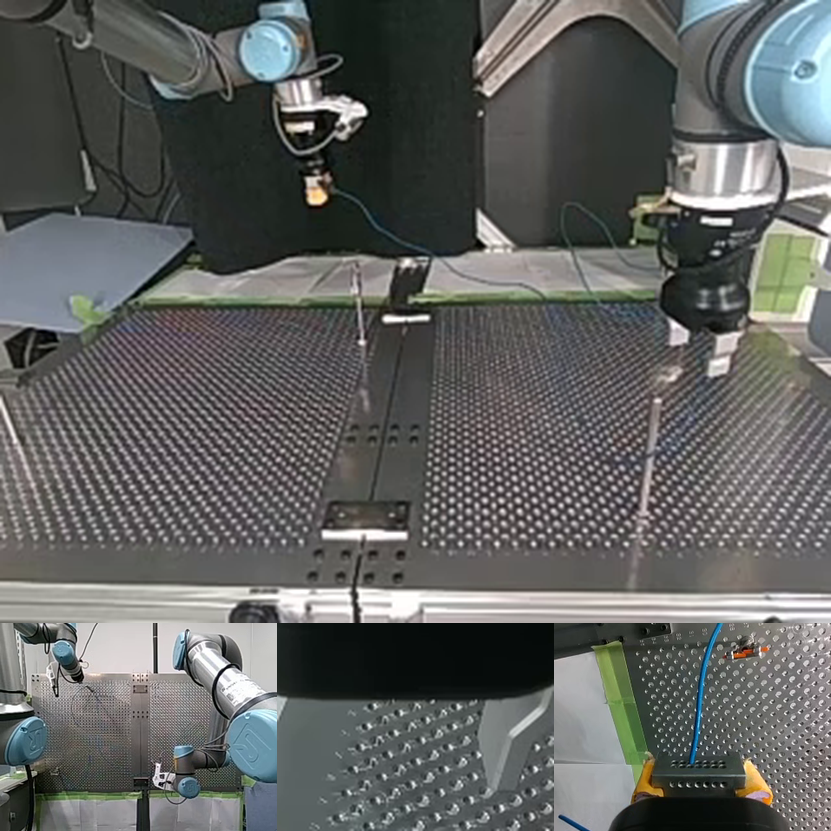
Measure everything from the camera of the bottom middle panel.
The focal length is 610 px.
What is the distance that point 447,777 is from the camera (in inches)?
16.76

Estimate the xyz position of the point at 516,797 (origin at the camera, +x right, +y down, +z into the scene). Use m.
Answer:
(0.068, 0.048, 0.428)

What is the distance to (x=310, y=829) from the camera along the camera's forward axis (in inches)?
14.99

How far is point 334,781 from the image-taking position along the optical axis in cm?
40.7

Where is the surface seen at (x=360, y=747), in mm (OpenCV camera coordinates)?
(-38, 14, 430)

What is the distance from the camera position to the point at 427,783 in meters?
0.419

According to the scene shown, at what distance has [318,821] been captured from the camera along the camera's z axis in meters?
0.386

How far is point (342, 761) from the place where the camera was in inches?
16.49

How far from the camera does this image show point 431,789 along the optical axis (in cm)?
41.7

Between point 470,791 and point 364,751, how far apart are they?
0.251 ft

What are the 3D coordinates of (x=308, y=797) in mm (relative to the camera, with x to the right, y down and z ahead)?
(-70, 46, 395)

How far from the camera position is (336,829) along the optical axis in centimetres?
38.4

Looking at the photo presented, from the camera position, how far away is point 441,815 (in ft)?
1.333
